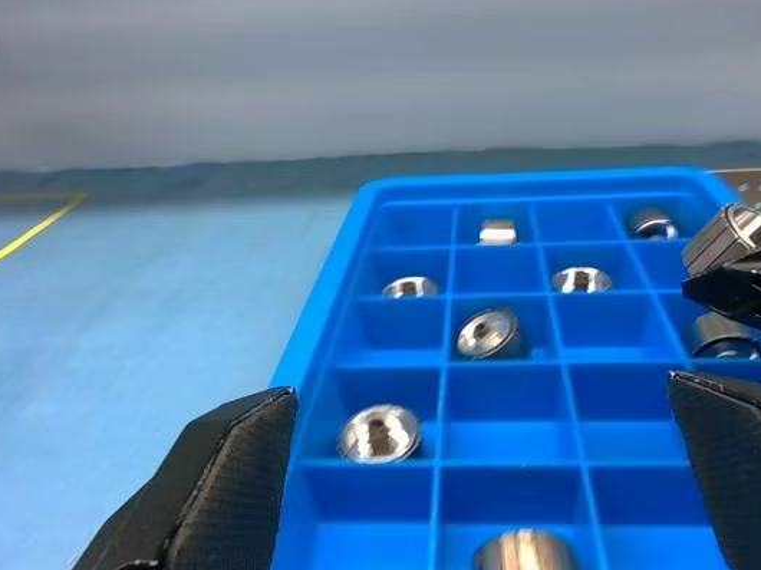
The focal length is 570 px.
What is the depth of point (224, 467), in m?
0.072
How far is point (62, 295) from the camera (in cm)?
40.0
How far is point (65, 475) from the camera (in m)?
0.262
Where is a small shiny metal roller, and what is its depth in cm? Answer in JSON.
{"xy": [381, 432], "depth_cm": 22.7}
